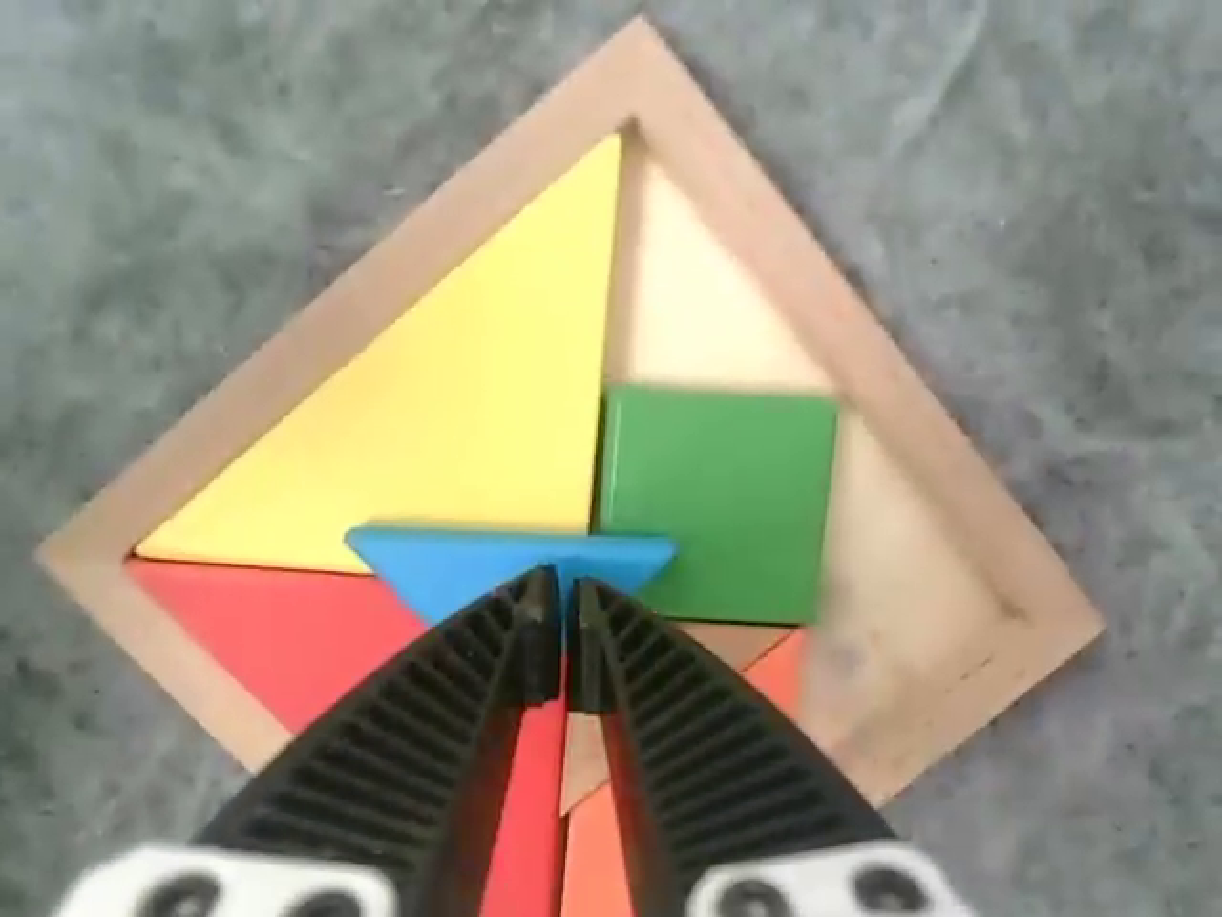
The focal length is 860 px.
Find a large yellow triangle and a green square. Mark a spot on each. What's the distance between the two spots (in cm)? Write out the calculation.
Large yellow triangle: pixel (442, 411), depth ~ 13.8 cm
Green square: pixel (718, 499), depth ~ 13.6 cm
Gap across the image ~ 4.6 cm
Depth gap = 13.8 - 13.6 = 0.2 cm
Total distance = sqrt(gap across the image**2 + depth gap**2) = sqrt(4.6**2 + 0.2**2) = 4.6 cm
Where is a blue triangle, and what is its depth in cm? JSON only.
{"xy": [459, 562], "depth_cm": 13.6}
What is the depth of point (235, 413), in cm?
13.8
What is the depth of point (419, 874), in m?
0.076
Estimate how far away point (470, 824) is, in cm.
9.1
